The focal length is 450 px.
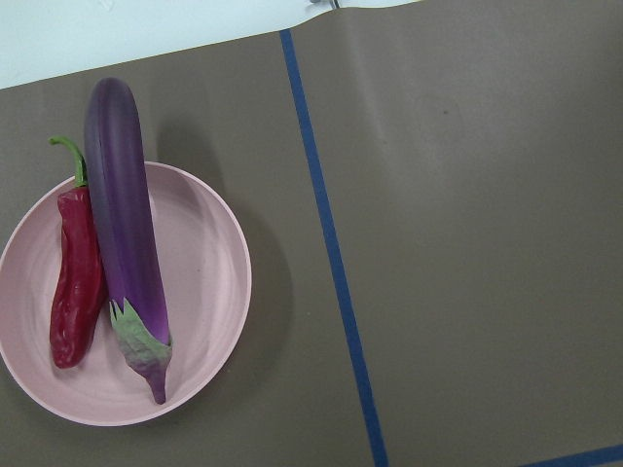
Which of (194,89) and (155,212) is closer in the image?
(155,212)

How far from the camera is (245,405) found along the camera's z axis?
1.127 feet

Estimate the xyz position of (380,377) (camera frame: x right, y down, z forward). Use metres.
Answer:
(0.052, 0.107, 0.342)

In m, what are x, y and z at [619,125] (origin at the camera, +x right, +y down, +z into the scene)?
(0.258, -0.093, 0.377)

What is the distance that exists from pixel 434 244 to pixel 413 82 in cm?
14.8

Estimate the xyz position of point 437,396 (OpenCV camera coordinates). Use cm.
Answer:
(9.4, 12.0, 33.6)

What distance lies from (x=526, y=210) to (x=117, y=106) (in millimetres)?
329

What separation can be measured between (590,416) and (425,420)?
11.8cm

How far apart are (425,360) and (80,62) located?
1.706 ft

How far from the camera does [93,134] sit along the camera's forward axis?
1.080 ft

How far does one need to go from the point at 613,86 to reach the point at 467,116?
0.420ft

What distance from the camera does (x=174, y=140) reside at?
40.3cm

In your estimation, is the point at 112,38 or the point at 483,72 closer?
the point at 483,72

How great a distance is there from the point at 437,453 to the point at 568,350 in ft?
0.409

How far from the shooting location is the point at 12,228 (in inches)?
15.47

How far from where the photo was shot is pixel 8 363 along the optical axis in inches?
13.01

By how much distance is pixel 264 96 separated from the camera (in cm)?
40.7

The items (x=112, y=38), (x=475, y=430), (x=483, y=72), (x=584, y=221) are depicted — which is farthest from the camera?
(x=112, y=38)

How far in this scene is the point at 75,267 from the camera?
33.6 cm

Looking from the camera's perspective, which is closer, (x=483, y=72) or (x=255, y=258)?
(x=255, y=258)

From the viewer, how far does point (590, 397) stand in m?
0.328

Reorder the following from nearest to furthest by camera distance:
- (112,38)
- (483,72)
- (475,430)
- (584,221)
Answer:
(475,430), (584,221), (483,72), (112,38)

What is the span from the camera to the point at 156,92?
41.6 centimetres
